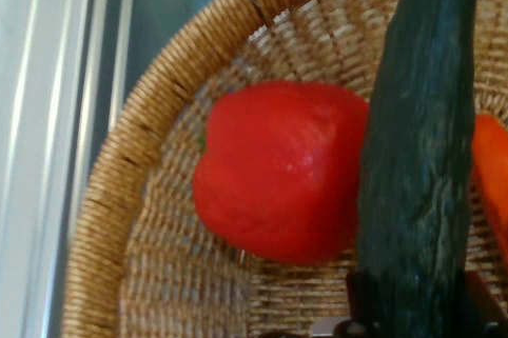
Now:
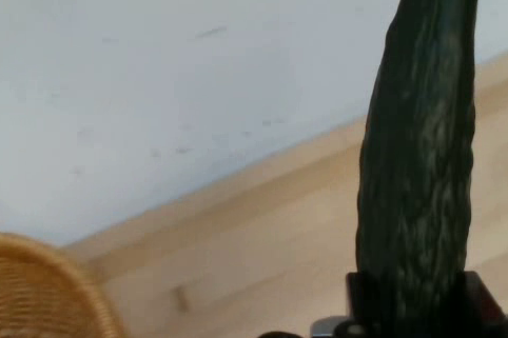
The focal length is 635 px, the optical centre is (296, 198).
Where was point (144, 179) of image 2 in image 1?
out of view
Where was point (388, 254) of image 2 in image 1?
moved
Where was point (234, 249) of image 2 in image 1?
out of view
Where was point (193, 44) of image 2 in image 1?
out of view
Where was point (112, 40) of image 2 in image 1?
out of view
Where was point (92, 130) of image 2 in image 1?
out of view
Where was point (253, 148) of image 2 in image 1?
out of view
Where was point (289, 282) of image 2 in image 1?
out of view
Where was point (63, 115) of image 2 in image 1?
out of view
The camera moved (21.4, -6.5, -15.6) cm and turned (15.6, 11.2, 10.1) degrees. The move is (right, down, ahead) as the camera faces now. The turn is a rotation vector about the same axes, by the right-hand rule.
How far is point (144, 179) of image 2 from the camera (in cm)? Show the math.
Match in image 1: out of view, so can't triangulate
Depth by eye ≈ 50.0 cm
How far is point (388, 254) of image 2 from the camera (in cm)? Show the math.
Match in image 1: it moved, so can't triangulate
Depth by eye ≈ 16.6 cm
